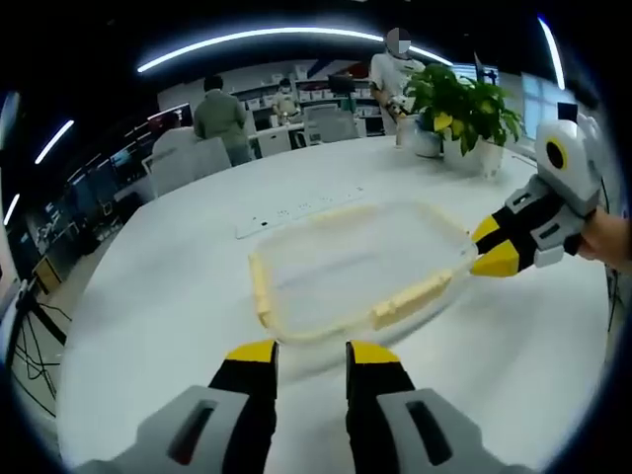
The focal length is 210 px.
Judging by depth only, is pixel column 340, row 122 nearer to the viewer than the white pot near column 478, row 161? no
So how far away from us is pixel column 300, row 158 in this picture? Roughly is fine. ~73 centimetres
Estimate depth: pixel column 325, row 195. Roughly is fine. ~42 centimetres
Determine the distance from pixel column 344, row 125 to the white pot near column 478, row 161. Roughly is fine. ~234 centimetres
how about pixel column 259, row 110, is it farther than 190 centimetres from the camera yes
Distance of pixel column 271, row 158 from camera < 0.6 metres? no
